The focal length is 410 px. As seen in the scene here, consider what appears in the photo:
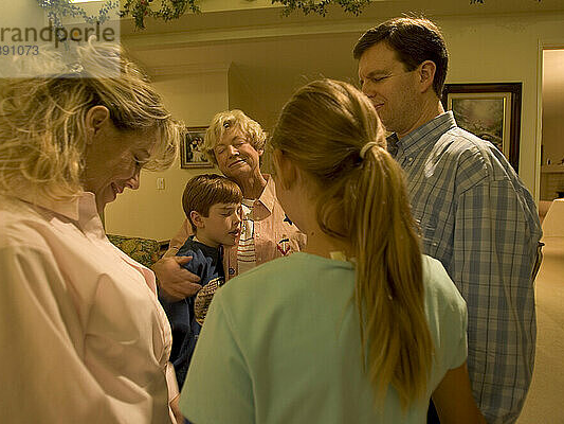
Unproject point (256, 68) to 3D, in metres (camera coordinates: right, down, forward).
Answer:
(-0.16, -0.90, 2.60)

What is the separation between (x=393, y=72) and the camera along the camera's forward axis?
2.45 ft

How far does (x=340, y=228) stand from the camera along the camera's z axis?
406mm

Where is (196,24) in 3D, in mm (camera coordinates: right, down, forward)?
(-472, -1027, 2267)

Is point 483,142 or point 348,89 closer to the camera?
point 348,89

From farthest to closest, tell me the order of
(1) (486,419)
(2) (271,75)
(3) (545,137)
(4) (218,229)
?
(3) (545,137) → (2) (271,75) → (4) (218,229) → (1) (486,419)

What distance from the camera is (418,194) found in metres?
0.71

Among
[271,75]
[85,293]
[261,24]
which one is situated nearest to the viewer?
[85,293]

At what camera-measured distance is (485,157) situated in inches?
25.8

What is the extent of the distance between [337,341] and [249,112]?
3.75ft

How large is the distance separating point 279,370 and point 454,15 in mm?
2542

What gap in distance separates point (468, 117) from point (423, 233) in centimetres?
212

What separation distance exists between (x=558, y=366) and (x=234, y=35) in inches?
93.1

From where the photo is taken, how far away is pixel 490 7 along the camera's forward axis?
2288 mm

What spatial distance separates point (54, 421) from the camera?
37 cm

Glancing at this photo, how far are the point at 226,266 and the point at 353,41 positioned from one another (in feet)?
6.13

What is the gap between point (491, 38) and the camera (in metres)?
2.40

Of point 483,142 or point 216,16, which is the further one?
point 216,16

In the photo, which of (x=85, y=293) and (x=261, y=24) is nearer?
(x=85, y=293)

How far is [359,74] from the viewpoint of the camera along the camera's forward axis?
79 centimetres

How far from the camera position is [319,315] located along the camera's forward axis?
1.22 ft

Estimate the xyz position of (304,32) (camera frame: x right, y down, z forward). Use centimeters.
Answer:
(13, -102, 236)

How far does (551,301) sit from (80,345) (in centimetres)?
320
